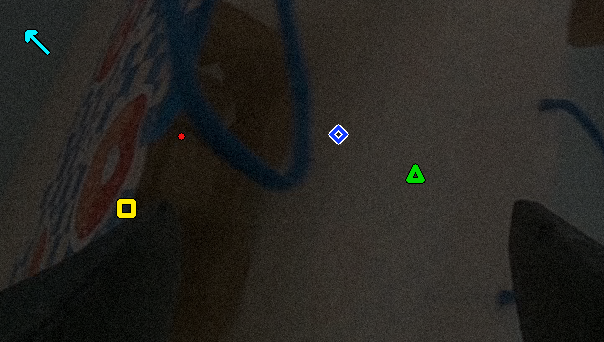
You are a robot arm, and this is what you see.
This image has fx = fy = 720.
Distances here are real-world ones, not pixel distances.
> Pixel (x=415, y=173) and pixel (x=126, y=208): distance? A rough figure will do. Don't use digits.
one hundred sixty-three millimetres
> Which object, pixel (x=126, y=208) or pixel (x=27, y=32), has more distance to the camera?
pixel (x=27, y=32)
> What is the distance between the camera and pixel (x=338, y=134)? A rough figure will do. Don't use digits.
three hundred ninety-nine millimetres
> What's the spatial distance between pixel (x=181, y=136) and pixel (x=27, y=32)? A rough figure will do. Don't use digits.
one hundred ten millimetres
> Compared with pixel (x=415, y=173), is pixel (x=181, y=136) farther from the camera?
yes
